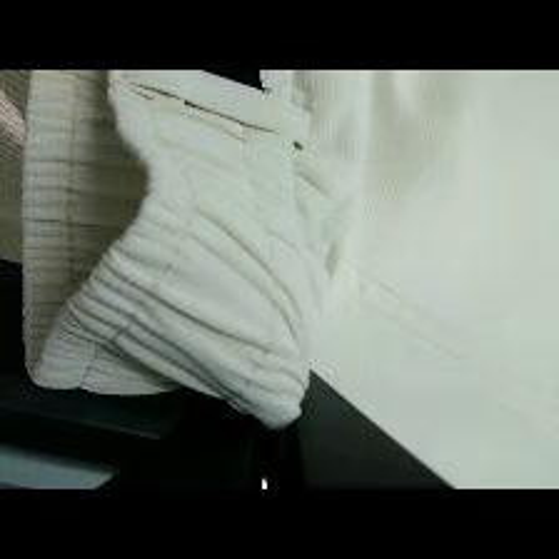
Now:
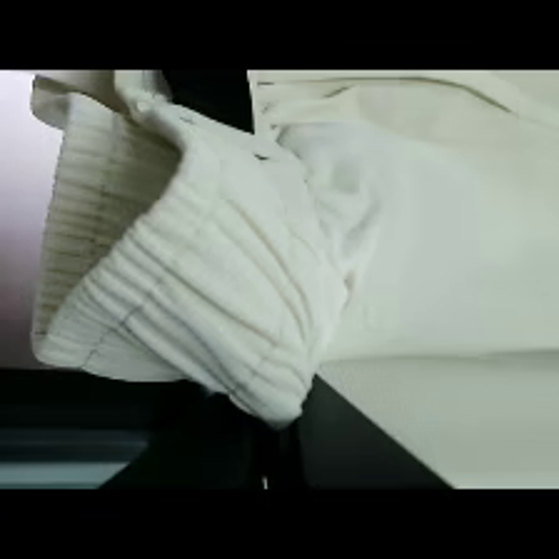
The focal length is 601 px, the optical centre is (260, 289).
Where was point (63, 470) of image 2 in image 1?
[33, 468]
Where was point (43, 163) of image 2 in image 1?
out of view
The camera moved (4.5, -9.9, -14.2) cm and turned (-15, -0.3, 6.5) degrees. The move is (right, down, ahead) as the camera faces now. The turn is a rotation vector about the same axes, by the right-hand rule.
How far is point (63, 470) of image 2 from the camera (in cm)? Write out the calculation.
Match in image 1: (33, 468)
Lens distortion: small
Corrected for the turn = (33, 468) rotated by (15, 0.3, -6.5) degrees = (59, 329)
Parallax in y = 329 - 470 = -141 px
Pixels from centre = 329 - 289 = 40 px
Depth = (focal length · move down - pixels from centre · move ahead) / parallax = (601 · (-9.9) - 40 · (-14.2)) / (-141) = (-5949.9 - (-568)) / (-141) = -5381.9 / (-141) = 38.2 cm
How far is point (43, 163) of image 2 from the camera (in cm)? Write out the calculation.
Match in image 1: out of view, so can't triangulate
Depth ≈ 28.4 cm
